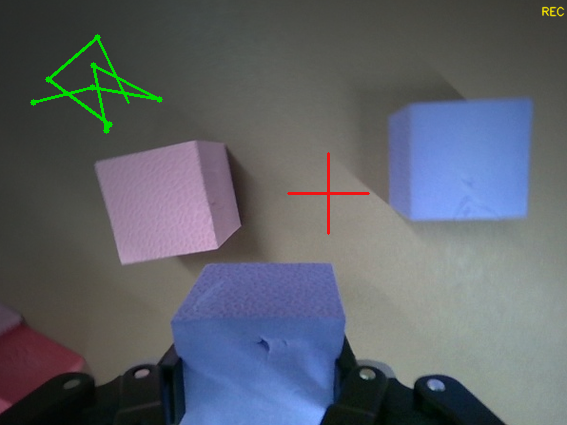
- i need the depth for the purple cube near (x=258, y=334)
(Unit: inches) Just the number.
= 4.8
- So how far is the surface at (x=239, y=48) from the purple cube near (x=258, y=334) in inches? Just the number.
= 7.8
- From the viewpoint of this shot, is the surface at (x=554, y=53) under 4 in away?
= No
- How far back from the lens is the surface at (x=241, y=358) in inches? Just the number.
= 4.9
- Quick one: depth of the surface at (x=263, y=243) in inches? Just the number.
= 10.5
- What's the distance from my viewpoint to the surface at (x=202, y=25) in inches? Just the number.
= 9.8
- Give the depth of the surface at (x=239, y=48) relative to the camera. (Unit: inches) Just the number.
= 9.8
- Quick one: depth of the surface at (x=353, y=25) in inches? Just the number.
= 9.4
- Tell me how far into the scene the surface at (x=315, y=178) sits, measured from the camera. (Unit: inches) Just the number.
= 10.1
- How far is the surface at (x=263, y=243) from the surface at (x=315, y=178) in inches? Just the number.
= 2.4
